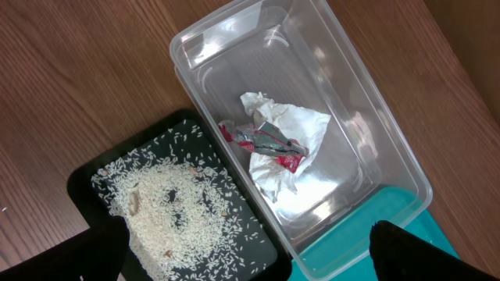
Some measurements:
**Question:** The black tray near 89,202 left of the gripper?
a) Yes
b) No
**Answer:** a

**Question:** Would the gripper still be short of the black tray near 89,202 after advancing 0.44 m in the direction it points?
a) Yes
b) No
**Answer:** b

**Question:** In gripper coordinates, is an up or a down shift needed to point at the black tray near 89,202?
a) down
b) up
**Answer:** a

